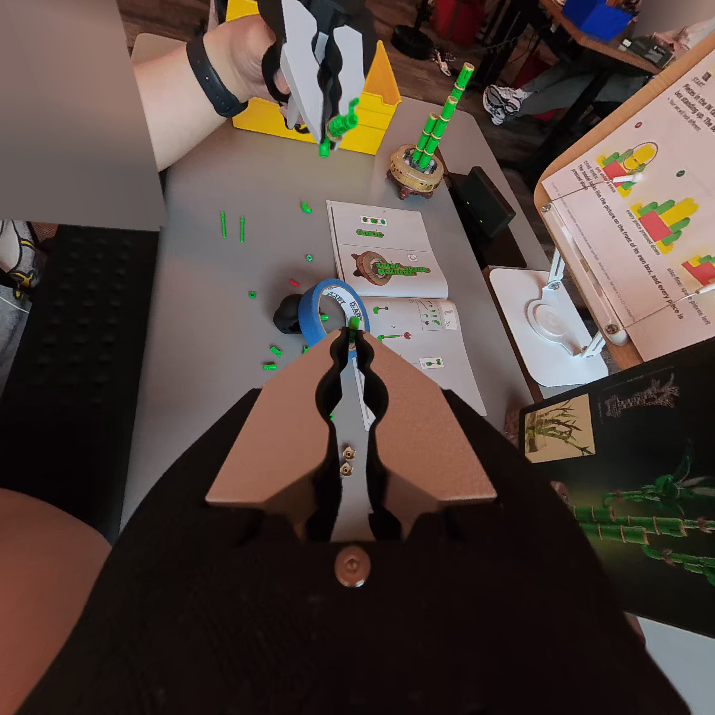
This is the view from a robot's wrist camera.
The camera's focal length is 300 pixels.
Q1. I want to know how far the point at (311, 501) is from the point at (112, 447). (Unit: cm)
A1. around 29.2 cm

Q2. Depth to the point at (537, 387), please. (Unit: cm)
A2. around 45.2 cm

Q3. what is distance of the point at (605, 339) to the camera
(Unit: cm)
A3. around 34.7 cm

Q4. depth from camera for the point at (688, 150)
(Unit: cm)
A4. around 31.4 cm

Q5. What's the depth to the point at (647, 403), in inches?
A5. around 9.9 in

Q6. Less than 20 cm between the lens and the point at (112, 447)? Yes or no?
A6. no

